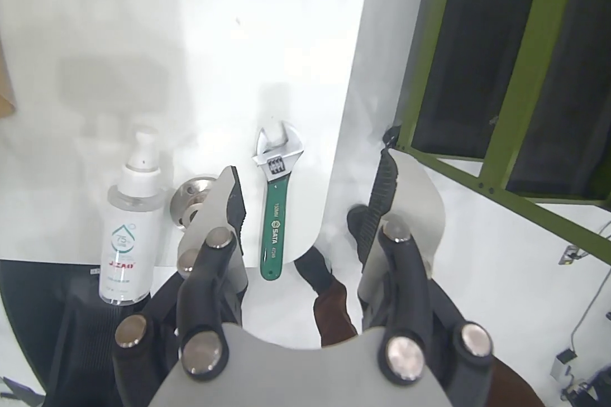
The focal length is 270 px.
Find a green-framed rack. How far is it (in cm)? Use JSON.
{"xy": [465, 83], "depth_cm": 76.1}
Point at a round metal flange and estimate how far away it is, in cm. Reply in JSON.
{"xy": [189, 200], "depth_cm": 21.9}
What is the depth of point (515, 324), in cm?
142.7
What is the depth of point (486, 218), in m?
1.14
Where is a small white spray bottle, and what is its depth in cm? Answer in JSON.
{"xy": [130, 234], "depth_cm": 19.3}
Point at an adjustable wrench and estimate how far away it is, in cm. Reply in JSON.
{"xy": [275, 216], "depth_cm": 24.0}
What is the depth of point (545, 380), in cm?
174.4
